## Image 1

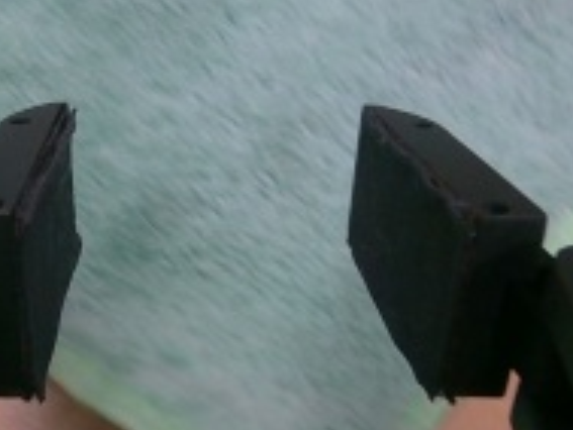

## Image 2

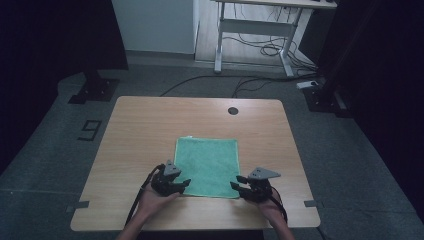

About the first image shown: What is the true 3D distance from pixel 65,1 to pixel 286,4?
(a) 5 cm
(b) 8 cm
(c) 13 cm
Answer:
a
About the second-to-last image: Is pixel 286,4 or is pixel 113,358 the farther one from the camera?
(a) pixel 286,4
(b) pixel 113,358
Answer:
a
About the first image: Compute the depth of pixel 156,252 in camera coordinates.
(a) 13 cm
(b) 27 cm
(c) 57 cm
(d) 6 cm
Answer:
a
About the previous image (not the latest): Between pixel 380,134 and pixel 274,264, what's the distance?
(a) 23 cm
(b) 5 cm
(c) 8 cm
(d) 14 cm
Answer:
b
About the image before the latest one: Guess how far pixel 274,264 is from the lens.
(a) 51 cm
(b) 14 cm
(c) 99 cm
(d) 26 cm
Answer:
b
